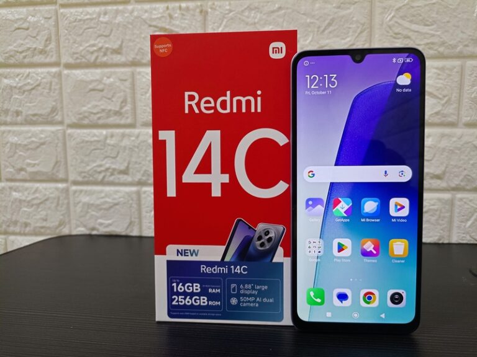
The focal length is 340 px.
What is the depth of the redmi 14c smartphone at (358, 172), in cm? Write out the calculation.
Opposite edges: (358, 48), (358, 325)
Physical size parallel to the image plane ≈ 16.6 cm
Size in the image = 325 - 48 = 277 px
Depth = focal length × physical size / size in the image = 340 × 16.6 / 277 = 20.4 cm
